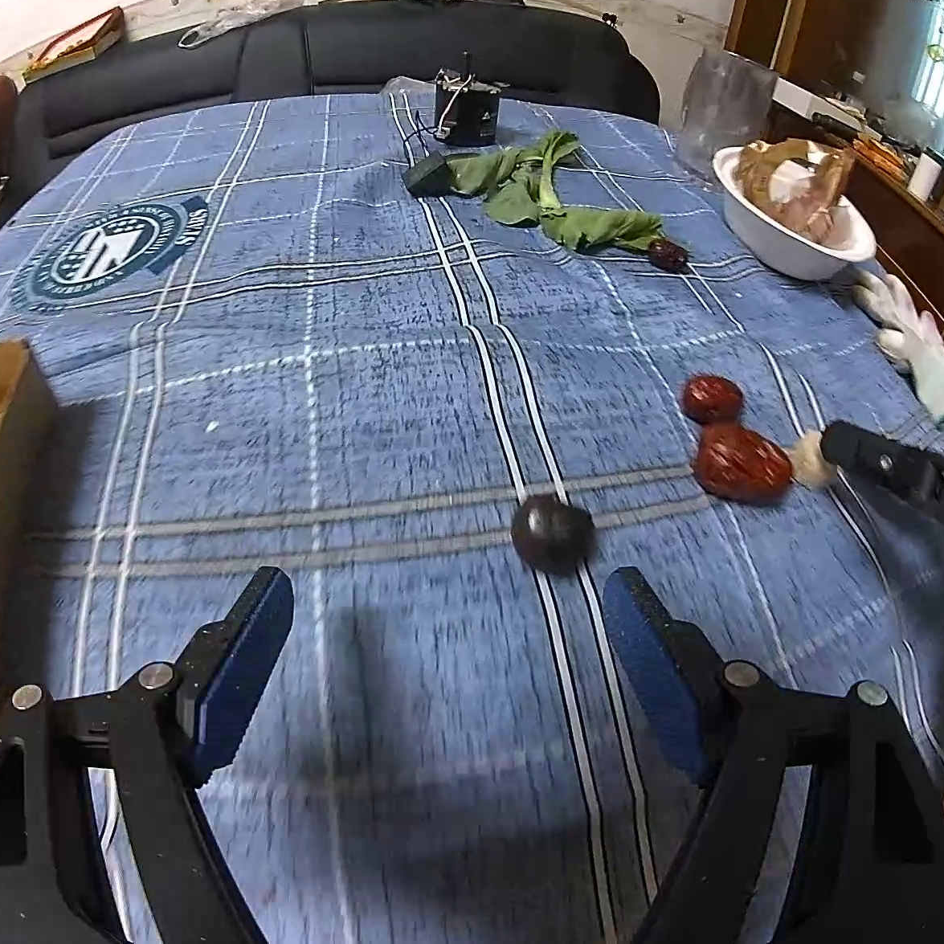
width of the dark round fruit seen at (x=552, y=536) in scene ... 2.7 cm
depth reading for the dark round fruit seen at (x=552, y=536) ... 14.5 cm
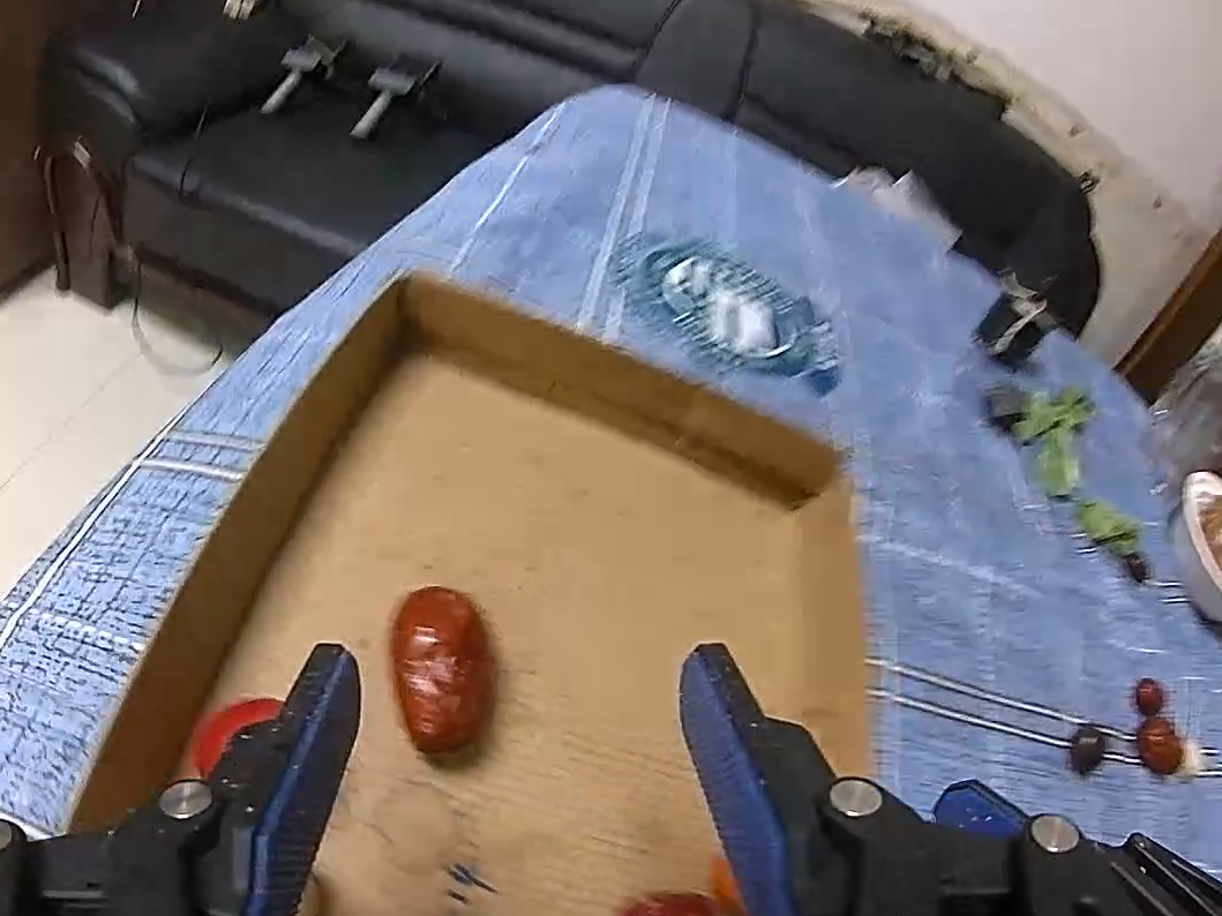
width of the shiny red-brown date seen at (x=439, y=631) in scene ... 2.7 cm
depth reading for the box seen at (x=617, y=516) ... 26.8 cm
